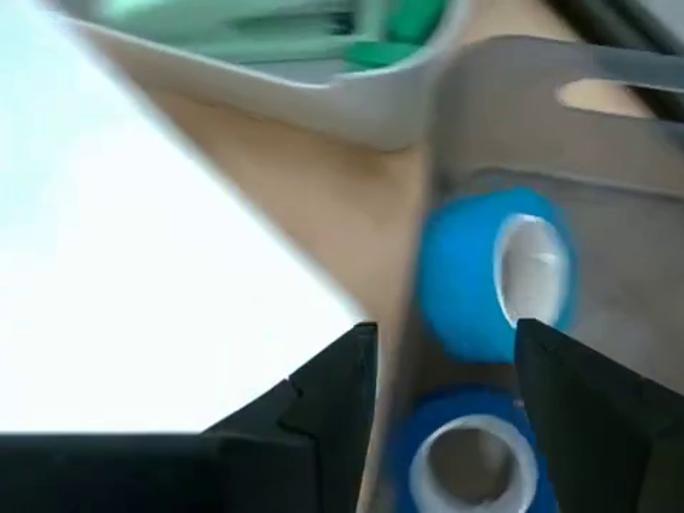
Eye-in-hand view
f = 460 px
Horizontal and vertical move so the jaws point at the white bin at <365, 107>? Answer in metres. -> left: 0.023, then up: 0.049
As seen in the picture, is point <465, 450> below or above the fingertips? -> below
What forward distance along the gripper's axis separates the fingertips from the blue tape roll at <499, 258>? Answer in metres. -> 0.062
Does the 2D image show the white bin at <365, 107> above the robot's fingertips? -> yes
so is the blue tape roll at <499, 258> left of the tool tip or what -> no
